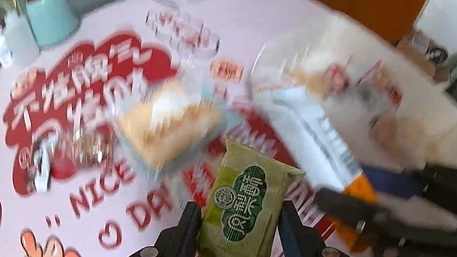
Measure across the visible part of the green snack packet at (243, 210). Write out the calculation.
Physical size ≈ 3.5 cm
Edges: (206, 198), (278, 222)
Size in the image = √((278 − 206)² + (222 − 198)²) = 76 px
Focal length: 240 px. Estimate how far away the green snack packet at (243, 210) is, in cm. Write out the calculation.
Depth = focal length × physical size ÷ size in the image = 240 × 3.5 ÷ 76 = 11.1 cm
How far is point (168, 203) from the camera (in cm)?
25.0
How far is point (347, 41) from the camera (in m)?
0.374
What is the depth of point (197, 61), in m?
0.373
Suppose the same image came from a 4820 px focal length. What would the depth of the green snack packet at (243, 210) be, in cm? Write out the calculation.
Depth = focal length × physical size ÷ size in the image = 4820 × 3.5 ÷ 76 = 222.0 cm
